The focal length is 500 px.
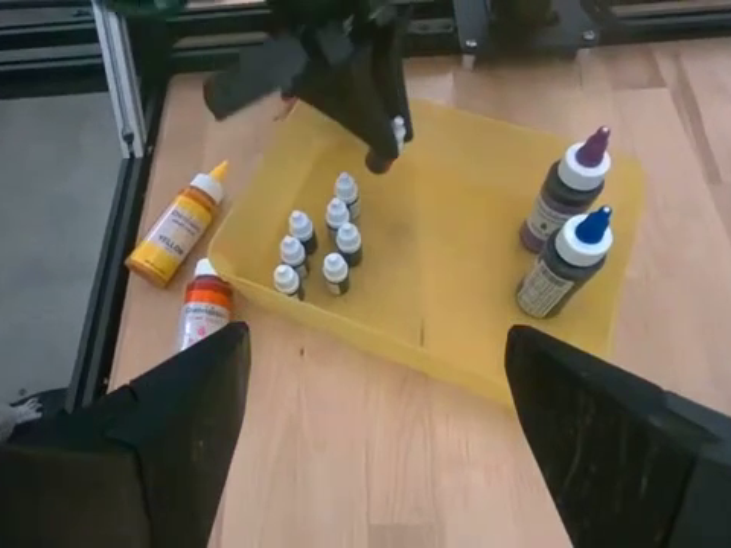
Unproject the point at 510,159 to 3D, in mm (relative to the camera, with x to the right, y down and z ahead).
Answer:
(112, -89, 389)

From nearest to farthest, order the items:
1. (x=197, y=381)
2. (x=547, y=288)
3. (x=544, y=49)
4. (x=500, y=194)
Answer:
1. (x=197, y=381)
2. (x=547, y=288)
3. (x=500, y=194)
4. (x=544, y=49)

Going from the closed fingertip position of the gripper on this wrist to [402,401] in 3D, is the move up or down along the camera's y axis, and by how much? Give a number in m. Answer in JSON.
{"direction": "down", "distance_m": 0.069}

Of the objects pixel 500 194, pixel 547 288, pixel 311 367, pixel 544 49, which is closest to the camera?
pixel 547 288

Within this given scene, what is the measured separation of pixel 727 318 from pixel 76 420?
419mm

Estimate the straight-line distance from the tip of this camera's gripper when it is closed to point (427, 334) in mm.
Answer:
257

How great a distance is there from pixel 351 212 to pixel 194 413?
1.066 ft

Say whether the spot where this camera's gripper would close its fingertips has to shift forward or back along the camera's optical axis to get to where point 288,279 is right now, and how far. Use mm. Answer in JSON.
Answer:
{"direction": "forward", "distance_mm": 232}

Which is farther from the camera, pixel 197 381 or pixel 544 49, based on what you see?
pixel 544 49

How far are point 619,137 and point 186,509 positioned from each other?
1.526 ft

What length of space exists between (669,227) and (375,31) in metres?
0.275

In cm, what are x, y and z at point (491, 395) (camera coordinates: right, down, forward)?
(8.2, 8.0, 33.2)

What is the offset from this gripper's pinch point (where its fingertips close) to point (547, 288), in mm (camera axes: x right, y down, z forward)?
(112, -9, 213)

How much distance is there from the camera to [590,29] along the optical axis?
460 mm

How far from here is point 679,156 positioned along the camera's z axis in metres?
0.426

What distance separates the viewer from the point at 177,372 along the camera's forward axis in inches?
3.06

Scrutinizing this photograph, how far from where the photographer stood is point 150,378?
0.075 meters

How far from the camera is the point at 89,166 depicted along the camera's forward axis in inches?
59.78

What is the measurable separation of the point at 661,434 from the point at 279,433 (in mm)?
298

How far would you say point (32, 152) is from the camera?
1557 millimetres

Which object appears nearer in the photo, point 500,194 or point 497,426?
point 497,426

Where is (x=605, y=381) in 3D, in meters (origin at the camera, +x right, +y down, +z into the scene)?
(0.038, 0.017, 0.080)

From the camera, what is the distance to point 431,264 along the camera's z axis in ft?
1.268

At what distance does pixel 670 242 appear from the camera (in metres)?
0.390

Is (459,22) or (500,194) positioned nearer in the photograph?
(500,194)

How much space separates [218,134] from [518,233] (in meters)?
0.284

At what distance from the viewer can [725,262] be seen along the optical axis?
1.250 feet
